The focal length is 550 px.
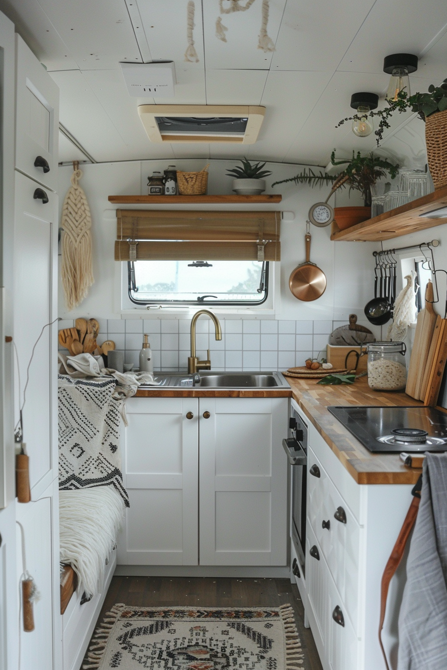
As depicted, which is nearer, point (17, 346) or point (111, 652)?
point (17, 346)

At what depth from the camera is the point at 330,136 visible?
111 inches

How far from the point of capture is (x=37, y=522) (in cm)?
164

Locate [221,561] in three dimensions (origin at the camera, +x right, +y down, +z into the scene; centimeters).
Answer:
(-1, 119, 289)

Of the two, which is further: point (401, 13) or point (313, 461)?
point (313, 461)

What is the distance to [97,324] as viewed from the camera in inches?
136

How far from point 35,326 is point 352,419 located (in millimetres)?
1198

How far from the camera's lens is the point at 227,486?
2.88 m

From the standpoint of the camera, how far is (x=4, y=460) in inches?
55.6

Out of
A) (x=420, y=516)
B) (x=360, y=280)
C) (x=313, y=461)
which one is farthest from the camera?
(x=360, y=280)

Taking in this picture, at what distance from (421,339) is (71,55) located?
1831mm

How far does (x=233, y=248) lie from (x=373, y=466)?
209cm

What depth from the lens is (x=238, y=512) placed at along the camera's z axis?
2891 mm

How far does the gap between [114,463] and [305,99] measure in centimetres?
189

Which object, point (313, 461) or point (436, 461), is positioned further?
point (313, 461)

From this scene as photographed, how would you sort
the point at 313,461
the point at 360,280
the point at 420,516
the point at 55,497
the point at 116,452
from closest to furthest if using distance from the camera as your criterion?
the point at 420,516, the point at 55,497, the point at 313,461, the point at 116,452, the point at 360,280

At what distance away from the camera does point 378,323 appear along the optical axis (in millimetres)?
3324

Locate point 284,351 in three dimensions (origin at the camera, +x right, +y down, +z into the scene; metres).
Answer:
(0.38, 0.10, 3.47)

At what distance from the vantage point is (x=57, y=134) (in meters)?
1.82

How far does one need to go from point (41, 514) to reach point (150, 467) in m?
1.23

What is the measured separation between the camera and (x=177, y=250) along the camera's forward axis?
3.40m

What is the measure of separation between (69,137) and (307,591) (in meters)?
2.47

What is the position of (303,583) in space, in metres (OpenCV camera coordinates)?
(0.36, 1.11, 2.48)
